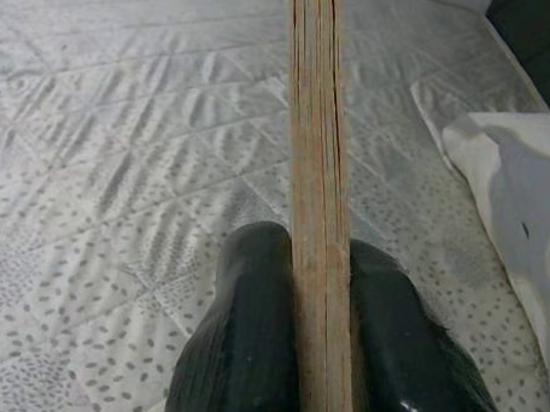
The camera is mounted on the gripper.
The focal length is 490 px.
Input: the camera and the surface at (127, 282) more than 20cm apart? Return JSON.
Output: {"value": true}
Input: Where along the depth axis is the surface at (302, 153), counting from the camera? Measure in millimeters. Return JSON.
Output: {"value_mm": 81}
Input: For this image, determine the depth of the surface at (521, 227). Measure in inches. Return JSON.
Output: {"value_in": 24.0}
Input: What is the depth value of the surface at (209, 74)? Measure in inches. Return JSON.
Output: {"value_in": 31.9}
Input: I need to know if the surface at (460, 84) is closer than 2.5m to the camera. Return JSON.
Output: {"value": true}
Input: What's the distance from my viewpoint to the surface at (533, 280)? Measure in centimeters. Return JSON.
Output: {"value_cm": 56.4}
